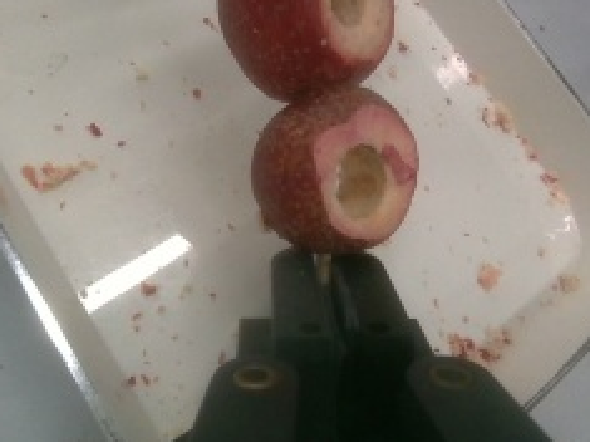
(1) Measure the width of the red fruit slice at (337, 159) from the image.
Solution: 2.3 centimetres
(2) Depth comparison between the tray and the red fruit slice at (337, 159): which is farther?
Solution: The tray
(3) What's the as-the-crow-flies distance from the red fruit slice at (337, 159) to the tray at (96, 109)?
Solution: 7.0 centimetres
